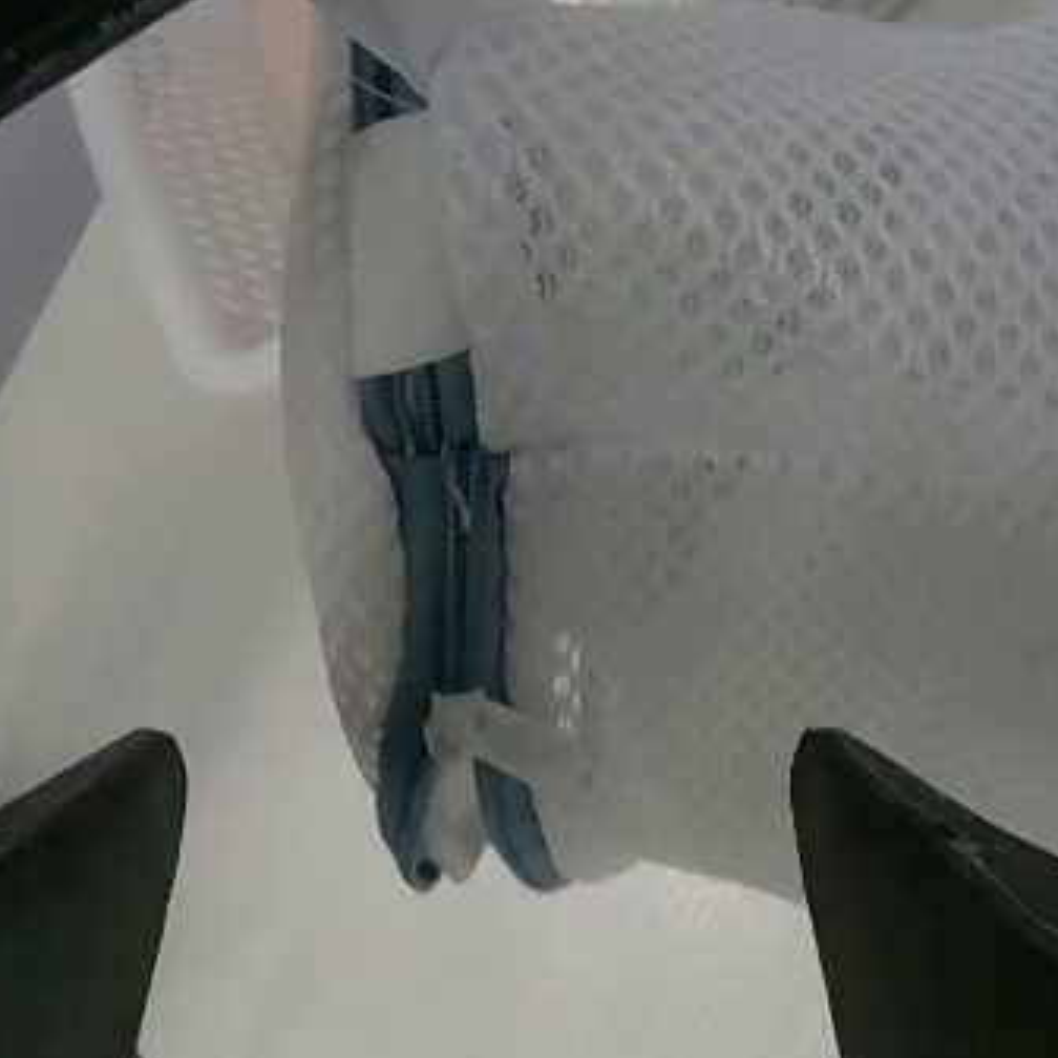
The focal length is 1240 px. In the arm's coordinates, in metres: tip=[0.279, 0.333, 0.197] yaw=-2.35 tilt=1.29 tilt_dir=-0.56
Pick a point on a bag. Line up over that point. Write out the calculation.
Bag: pixel (958, 420)
Spot straight below the gripper: (500, 758)
Offset right in the image ≈ 0.057 m
Offset up in the image ≈ 0.034 m
Image right, in the arm's axes = (cos(yaw), sin(yaw)) = (cos(-2.35), sin(-2.35)) = (-0.703, -0.711)
Image up, in the arm's axes = (-sin(yaw), cos(yaw)) = (0.711, -0.703)
Move = offset right × image right + offset up × image up = 0.057 × (-0.703, -0.711) + 0.034 × (0.711, -0.703) = (-0.016, -0.064) m
Target = tip + move = (0.279, 0.333) + (-0.016, -0.064) = (0.263, 0.269) m
Distance to move = √((-0.016)² + (-0.064)²) = 0.066 m
Lined up before moving (within 0.02 m)? 0.066 ≥ 0.02, so no
